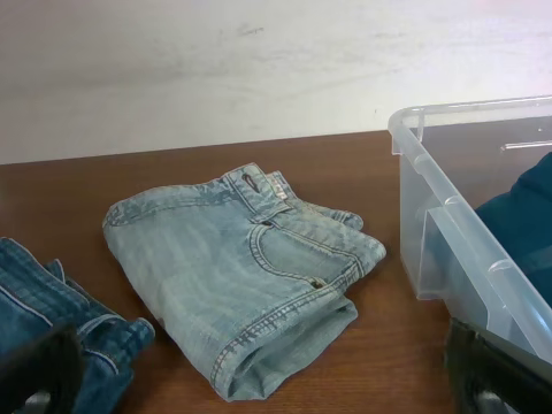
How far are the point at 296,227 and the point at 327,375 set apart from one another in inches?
5.75

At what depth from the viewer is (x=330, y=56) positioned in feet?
1.81

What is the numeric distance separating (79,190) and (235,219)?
295 mm

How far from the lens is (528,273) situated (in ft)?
0.79

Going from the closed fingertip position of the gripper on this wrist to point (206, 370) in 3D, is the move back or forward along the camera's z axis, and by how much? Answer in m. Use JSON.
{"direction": "forward", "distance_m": 0.143}

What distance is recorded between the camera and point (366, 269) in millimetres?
324

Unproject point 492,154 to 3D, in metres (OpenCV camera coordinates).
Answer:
(0.187, -0.045, 0.325)

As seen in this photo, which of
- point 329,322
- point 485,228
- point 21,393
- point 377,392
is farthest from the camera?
point 329,322

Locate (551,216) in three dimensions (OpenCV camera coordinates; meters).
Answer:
(0.190, 0.007, 0.260)

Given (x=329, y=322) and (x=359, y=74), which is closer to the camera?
(x=329, y=322)

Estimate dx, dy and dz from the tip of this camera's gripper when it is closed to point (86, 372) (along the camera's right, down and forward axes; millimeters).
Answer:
(-114, 69, 132)

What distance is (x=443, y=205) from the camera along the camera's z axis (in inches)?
7.79

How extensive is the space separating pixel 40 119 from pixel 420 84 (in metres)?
0.61

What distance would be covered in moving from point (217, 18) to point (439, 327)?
1.563 ft

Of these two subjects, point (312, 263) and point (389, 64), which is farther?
point (389, 64)

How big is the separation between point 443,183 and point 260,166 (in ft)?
1.17

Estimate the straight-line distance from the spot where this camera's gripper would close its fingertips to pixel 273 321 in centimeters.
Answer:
16.0

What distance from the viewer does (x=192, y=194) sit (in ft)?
1.28

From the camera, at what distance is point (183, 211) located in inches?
14.49

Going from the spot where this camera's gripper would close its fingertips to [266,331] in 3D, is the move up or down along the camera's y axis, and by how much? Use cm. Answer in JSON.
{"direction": "down", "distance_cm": 4.7}

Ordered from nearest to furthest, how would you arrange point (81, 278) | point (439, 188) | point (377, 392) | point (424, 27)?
point (439, 188), point (377, 392), point (81, 278), point (424, 27)

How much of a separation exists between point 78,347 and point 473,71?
2.054ft

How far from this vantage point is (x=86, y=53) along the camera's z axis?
54.8cm

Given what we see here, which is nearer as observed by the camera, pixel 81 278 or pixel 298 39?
pixel 81 278

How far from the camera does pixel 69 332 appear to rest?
0.293ft

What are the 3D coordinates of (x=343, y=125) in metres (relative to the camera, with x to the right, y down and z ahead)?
(0.108, -0.131, 0.608)

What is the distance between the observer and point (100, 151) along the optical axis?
633 mm
